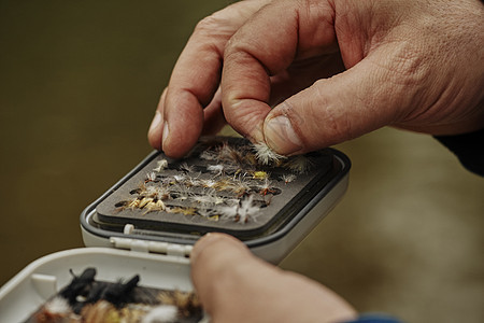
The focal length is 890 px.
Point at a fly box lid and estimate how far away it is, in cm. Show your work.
Location: (218, 197)
Opposite edges: (81, 214), (345, 184)
Size in pixels = sqrt((345 - 81)**2 + (214 - 184)**2) = 266 px
Actual size ~ 11.5 cm
Depth = focal length * actual size / size in pixels = 890 * 11.5 / 266 = 38.5 cm
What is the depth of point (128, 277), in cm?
35.4
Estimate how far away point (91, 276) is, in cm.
34.9
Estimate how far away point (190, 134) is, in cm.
45.0
